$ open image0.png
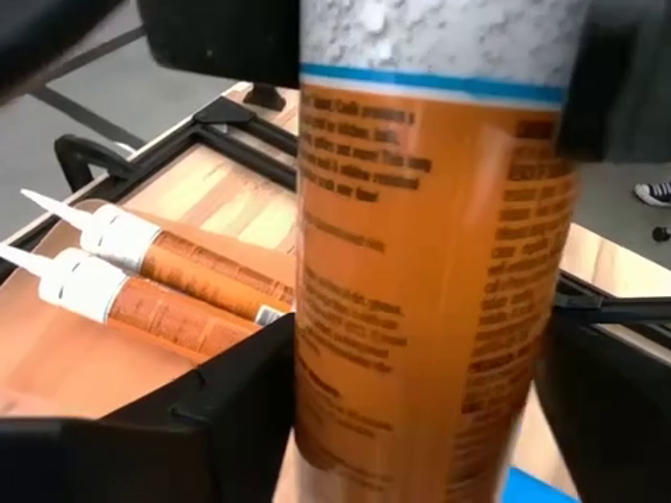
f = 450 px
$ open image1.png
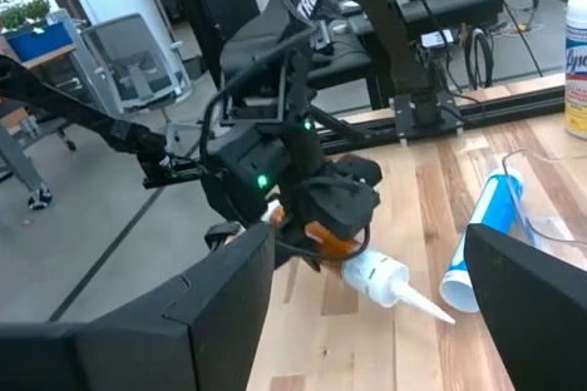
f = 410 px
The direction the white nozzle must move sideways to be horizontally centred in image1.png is left.
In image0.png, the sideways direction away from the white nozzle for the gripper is right.
